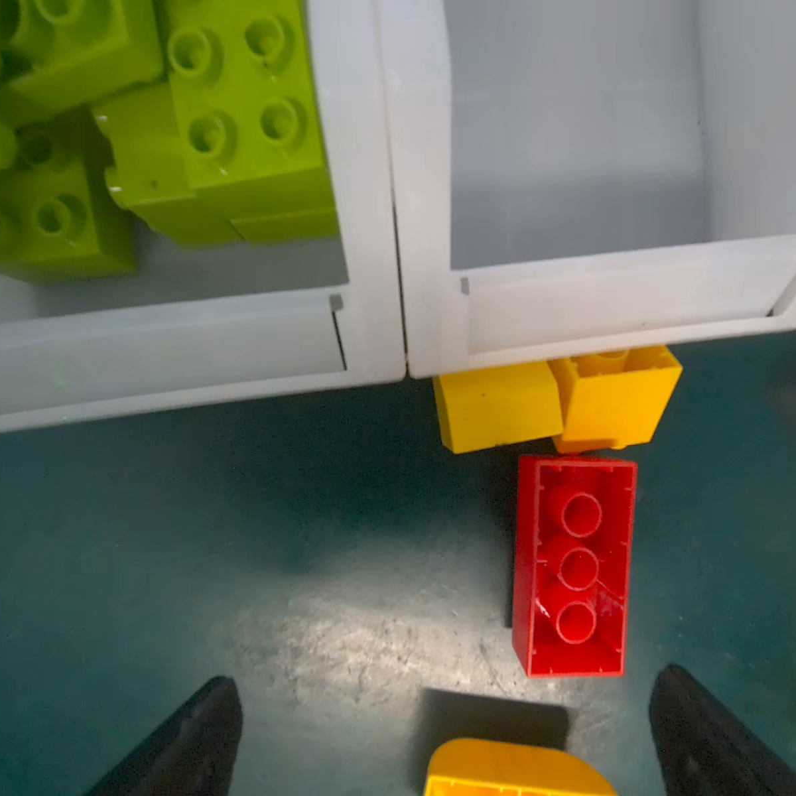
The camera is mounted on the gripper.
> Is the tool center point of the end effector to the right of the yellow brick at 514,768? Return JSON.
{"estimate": false}
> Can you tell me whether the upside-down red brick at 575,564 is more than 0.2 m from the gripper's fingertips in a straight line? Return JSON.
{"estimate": false}
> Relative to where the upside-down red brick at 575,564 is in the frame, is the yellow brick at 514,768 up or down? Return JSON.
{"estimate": "down"}
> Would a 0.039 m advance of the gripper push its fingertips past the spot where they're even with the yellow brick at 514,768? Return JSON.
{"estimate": true}
